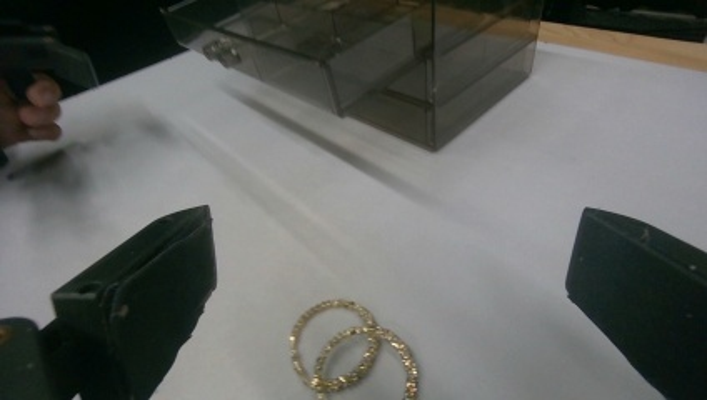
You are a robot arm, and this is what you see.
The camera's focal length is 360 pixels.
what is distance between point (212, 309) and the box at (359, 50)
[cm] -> roughly 15.7 centimeters
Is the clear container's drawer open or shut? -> Open
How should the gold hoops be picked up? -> Gently, gripping the rim
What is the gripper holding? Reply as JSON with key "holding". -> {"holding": null}
